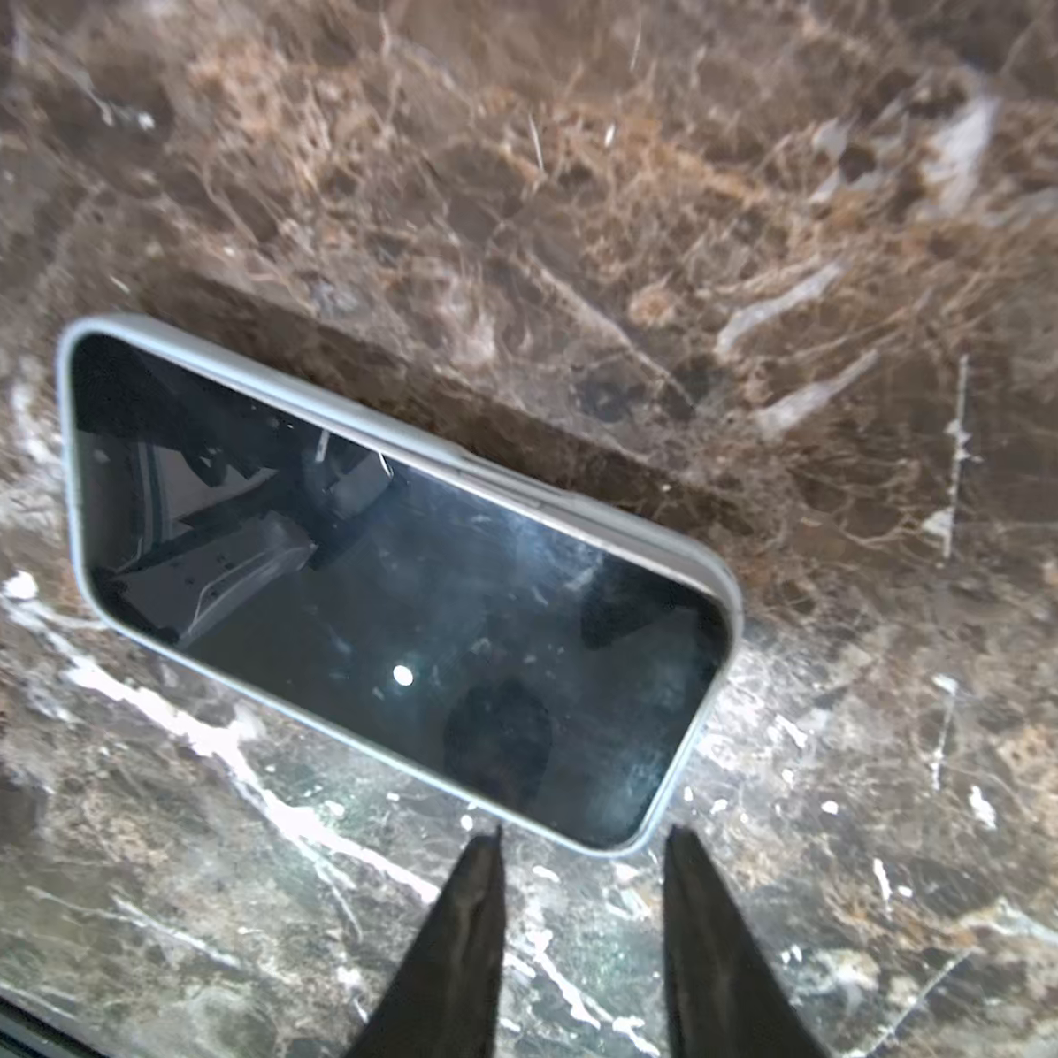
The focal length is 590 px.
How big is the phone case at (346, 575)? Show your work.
Real size ≈ 15.0 cm
Endpoints: (64, 457), (704, 724)
Size in the image = √((704 - 64)² + (724 - 457)²) = 693 px
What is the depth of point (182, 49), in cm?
11.6
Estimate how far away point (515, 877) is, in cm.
15.7
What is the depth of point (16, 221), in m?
0.134
